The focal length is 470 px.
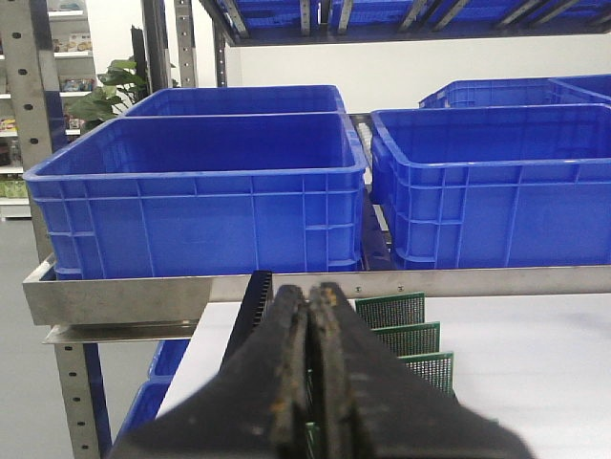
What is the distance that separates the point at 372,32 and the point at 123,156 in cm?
153.4

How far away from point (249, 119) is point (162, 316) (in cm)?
37.7

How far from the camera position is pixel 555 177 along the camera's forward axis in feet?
1.838

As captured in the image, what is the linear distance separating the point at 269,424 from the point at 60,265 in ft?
2.084

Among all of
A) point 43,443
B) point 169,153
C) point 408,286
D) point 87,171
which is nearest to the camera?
point 408,286

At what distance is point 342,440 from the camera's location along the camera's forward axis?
59 mm

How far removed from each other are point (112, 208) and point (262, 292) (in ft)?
0.823

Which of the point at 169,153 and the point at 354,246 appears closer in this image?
the point at 354,246

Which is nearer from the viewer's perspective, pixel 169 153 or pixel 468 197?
pixel 468 197

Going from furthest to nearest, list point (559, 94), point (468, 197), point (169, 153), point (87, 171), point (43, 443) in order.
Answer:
point (43, 443)
point (559, 94)
point (169, 153)
point (87, 171)
point (468, 197)

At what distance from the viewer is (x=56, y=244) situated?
594mm

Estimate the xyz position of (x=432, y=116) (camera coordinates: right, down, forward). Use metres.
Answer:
(0.221, -0.164, 0.824)

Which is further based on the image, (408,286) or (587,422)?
(408,286)

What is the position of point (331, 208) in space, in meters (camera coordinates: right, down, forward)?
(0.032, -0.001, 0.577)

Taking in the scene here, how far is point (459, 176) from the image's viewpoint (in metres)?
0.560

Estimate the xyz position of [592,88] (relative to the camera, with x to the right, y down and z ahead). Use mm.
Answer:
(644, -273, 1069)

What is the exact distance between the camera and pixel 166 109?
105.7 cm

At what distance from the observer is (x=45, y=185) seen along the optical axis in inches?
21.96

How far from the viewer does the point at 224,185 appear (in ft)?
1.845

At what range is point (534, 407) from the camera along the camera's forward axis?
0.414 metres

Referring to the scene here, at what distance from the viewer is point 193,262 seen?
23.96 inches

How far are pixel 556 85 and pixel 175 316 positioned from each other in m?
0.945

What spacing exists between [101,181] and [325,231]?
10.77 inches
